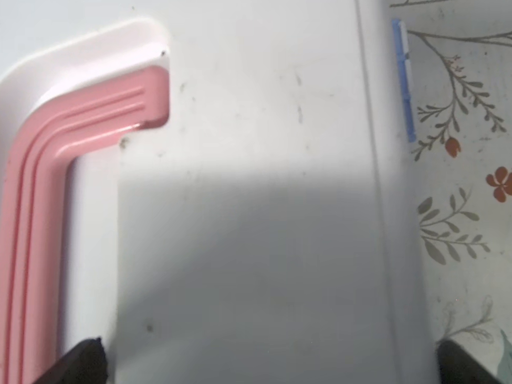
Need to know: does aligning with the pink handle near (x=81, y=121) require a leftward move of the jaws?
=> Yes
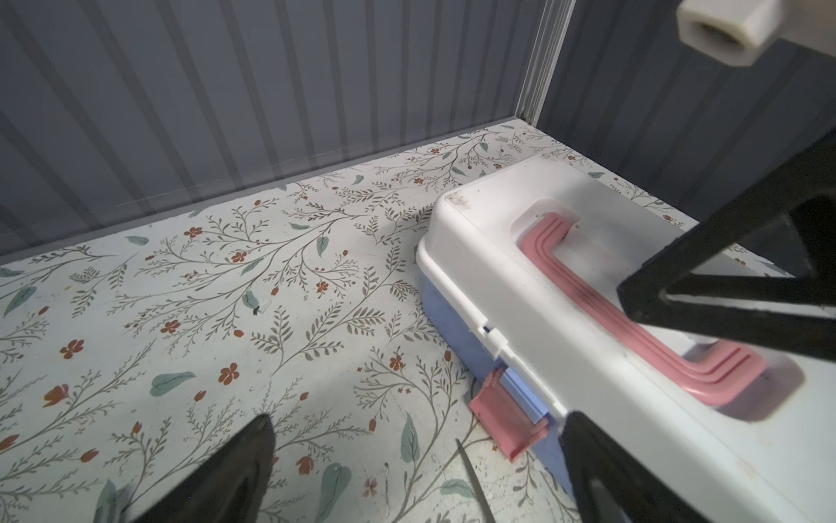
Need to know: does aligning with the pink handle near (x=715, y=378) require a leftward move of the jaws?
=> No
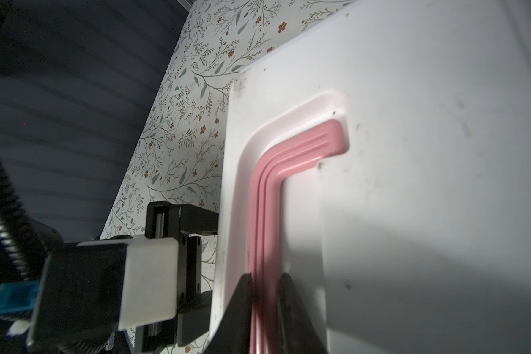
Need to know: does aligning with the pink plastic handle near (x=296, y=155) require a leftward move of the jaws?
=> No
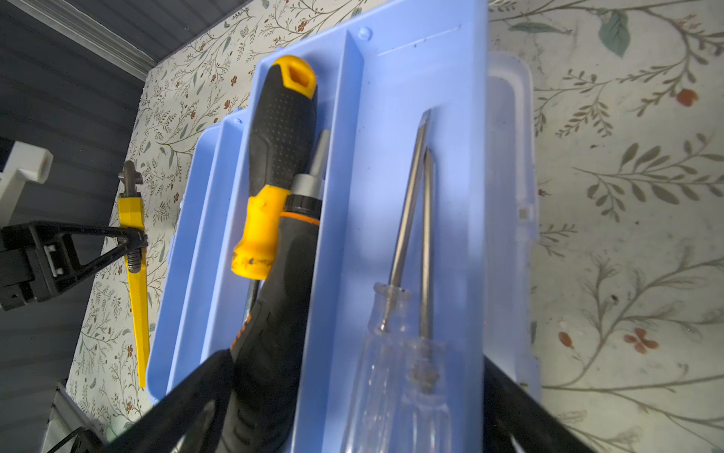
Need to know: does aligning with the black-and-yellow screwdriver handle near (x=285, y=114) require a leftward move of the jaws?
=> Yes
